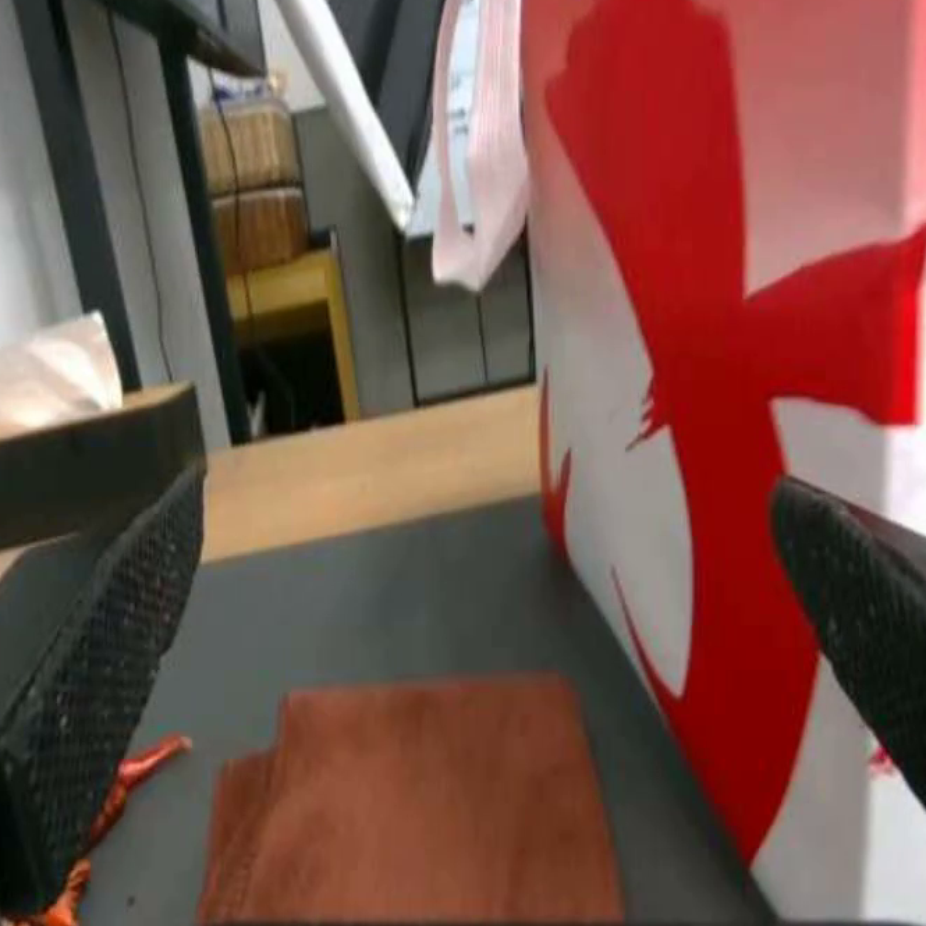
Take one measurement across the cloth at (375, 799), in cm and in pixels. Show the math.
True span: about 15.7 cm
Endpoints: (214, 800), (598, 798)
Span in pixels = sqrt((598 - 214)^2 + (800 - 798)^2) = 384 px
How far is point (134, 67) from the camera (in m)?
1.04
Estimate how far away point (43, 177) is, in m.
0.87
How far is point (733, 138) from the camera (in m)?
0.17
